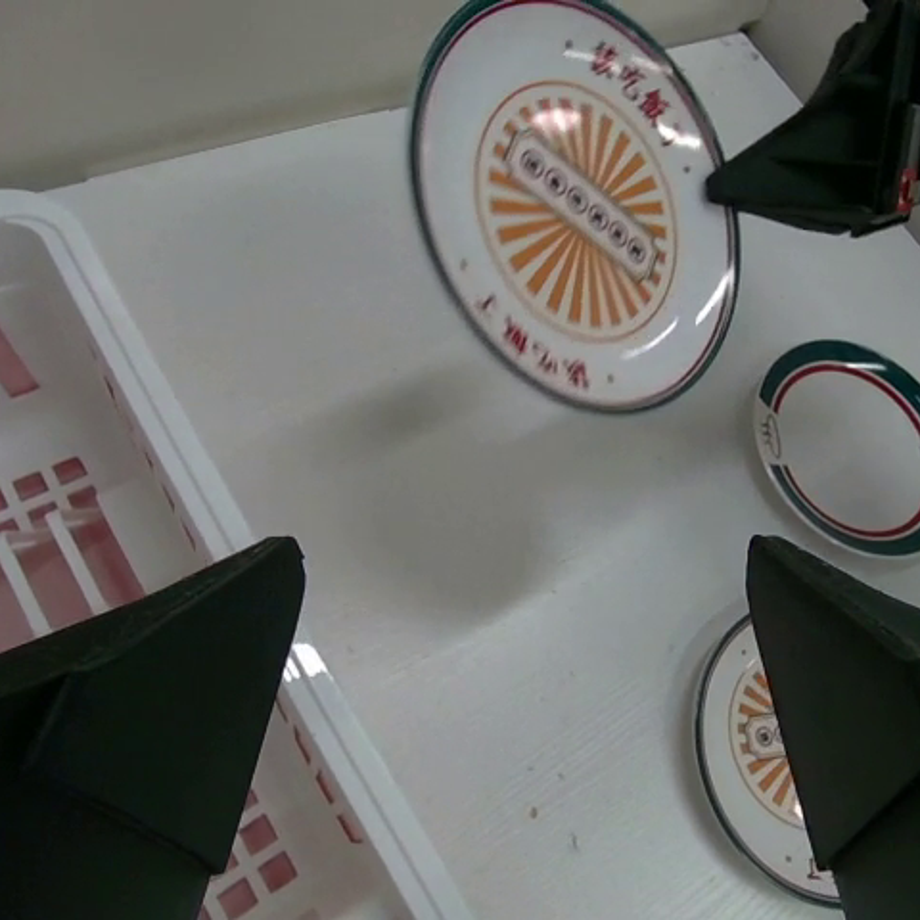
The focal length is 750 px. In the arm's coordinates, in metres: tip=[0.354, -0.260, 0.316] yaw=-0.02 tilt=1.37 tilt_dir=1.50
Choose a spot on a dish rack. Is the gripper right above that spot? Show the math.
Dish rack: at (79, 497)
Where the gripper would land: (396, 743)
Gap right in the picture ≈ -0.180 m
Gap up in the picture ≈ 0.116 m
Picture right, in the arm's axes = (cos(yaw), sin(yaw)) = (cos(-0.02), sin(-0.02)) = (1.000, -0.020)
Picture up, in the arm's axes = (-sin(yaw), cos(yaw)) = (0.020, 1.000)
Move = gap right * picture right + gap up * picture up = -0.180 * (1.000, -0.020) + 0.116 * (0.020, 1.000) = (-0.178, 0.120) m
Goal = tip + move = (0.354, -0.260) + (-0.178, 0.120) = (0.176, -0.140) m
Distance to move = sqrt((-0.178)^2 + 0.120^2) = 0.215 m
Lined up (within 0.02 m)? 0.215 >= 0.02, so no
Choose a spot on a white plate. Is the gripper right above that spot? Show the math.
White plate: at (744, 767)
Where the gripper would land: (396, 743)
Gap right in the picture ≈ 0.205 m
Gap up in the picture ≈ -0.009 m
Picture right, in the arm's axes = (cos(yaw), sin(yaw)) = (cos(-0.02), sin(-0.02)) = (1.000, -0.020)
Picture up, in the arm's axes = (-sin(yaw), cos(yaw)) = (0.020, 1.000)
Move = gap right * picture right + gap up * picture up = 0.205 * (1.000, -0.020) + (-0.009) * (0.020, 1.000) = (0.205, -0.013) m
Goal = tip + move = (0.354, -0.260) + (0.205, -0.013) = (0.559, -0.273) m
Distance to move = sqrt(0.205^2 + (-0.013)^2) = 0.205 m
Lined up (within 0.02 m)? 0.205 >= 0.02, so no
